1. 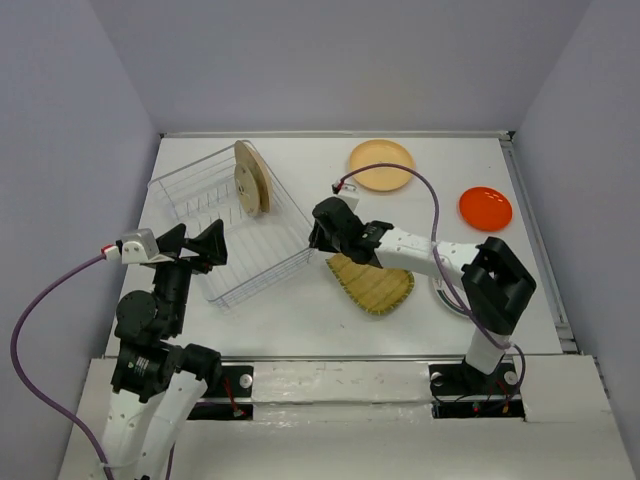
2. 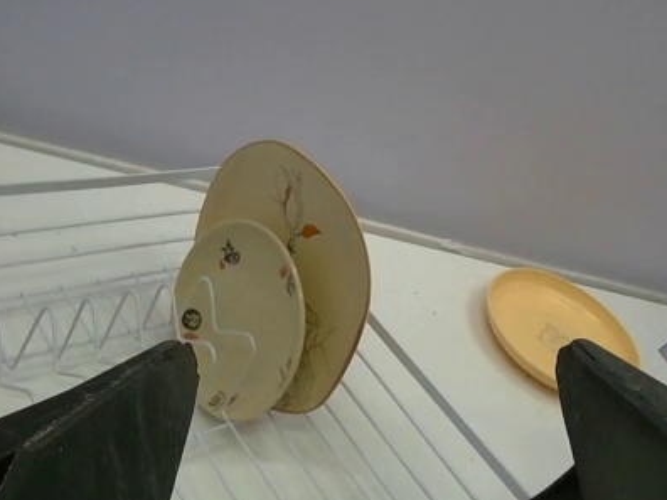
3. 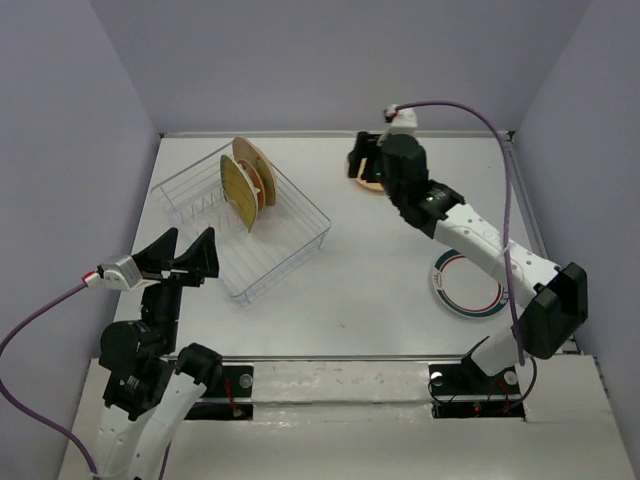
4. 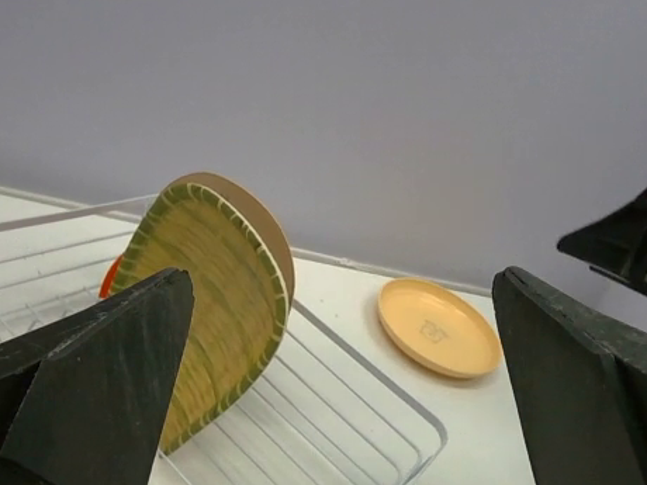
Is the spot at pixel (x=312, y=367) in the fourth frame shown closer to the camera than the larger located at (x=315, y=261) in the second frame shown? no
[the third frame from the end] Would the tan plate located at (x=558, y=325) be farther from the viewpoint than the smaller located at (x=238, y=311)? yes
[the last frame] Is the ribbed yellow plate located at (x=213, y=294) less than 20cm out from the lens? no
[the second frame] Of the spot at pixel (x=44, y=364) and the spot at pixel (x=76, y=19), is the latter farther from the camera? yes
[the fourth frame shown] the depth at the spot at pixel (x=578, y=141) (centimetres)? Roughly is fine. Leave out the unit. 85
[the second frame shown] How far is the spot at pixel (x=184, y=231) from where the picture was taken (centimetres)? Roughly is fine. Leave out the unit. 69
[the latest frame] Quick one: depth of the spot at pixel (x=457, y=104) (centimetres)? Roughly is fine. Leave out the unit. 78
